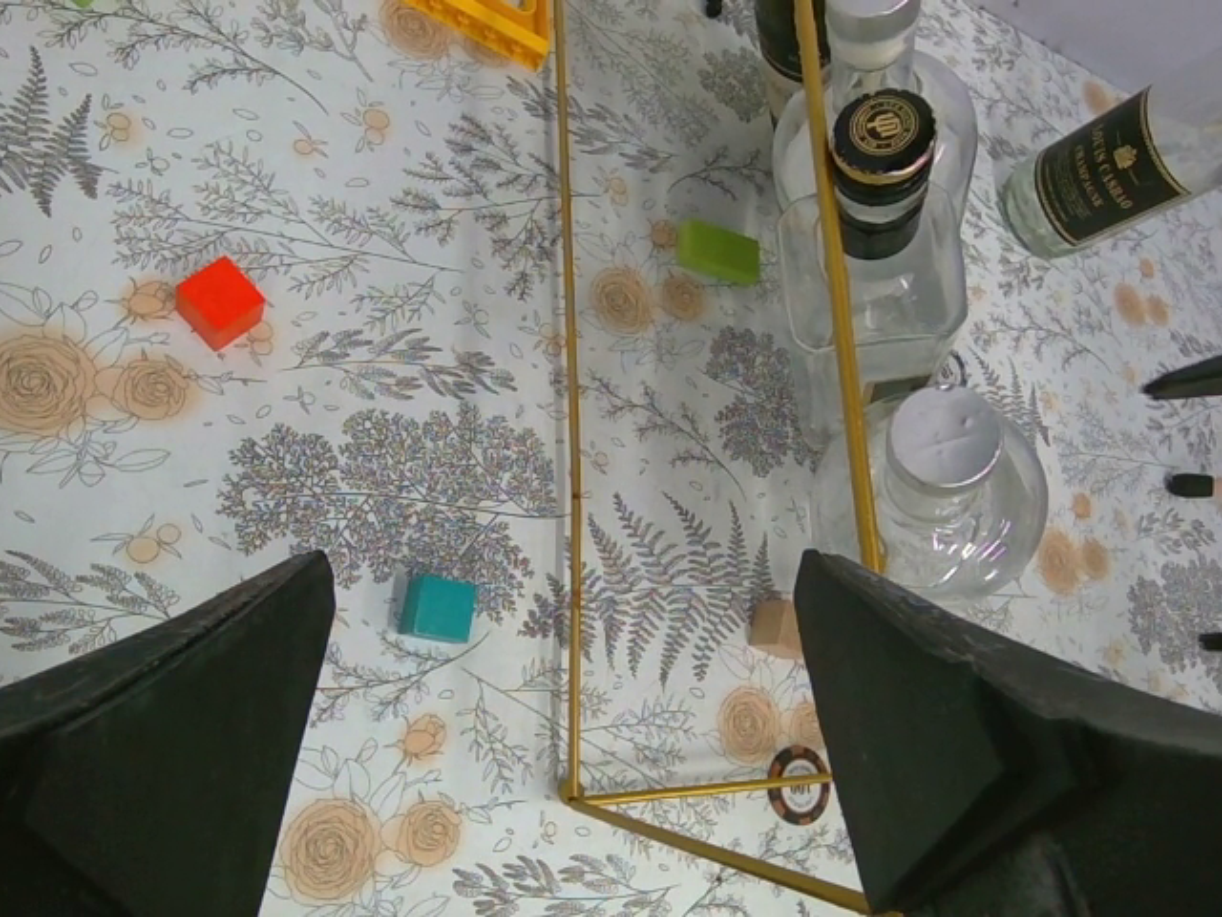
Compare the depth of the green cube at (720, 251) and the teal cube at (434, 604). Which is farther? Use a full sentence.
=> Of the two, the green cube at (720, 251) and the teal cube at (434, 604), the farther is the green cube.
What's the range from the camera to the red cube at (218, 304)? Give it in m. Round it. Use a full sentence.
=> From the viewpoint of this photo, the red cube at (218, 304) is 0.34 metres away.
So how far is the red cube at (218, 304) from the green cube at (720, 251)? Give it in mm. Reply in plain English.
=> Straight-line distance, the red cube at (218, 304) to the green cube at (720, 251): 283 millimetres.
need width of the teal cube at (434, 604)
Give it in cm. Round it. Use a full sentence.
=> Side to side, the width of the teal cube at (434, 604) is about 3 centimetres.
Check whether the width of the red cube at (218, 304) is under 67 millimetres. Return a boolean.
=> True
